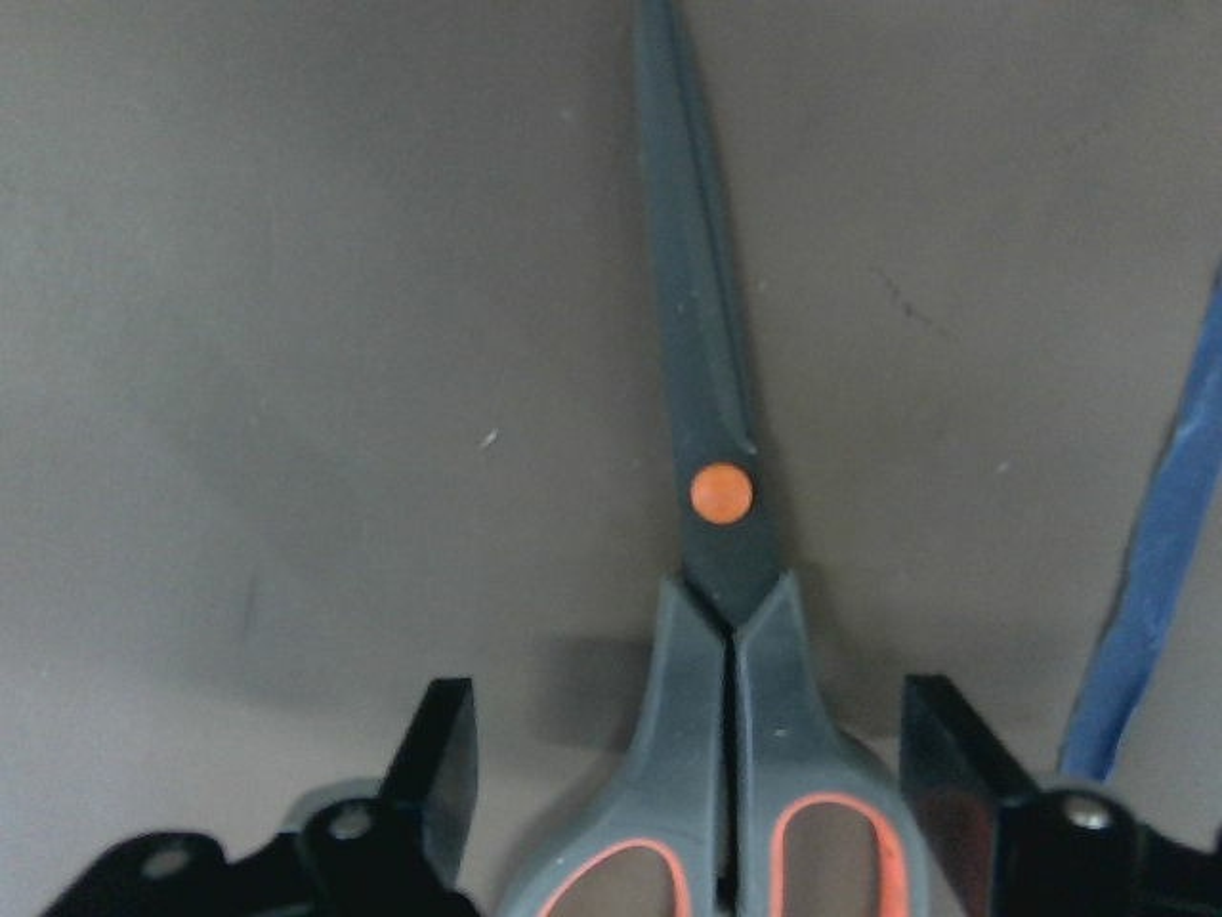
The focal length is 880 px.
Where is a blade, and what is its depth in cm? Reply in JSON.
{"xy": [732, 564], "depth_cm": 15.3}
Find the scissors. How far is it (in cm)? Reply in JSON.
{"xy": [736, 749], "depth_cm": 15.9}
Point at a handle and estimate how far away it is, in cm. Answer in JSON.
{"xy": [655, 807], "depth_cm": 15.6}
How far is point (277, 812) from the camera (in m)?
0.17
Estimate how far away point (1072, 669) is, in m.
0.16
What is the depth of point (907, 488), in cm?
15.4
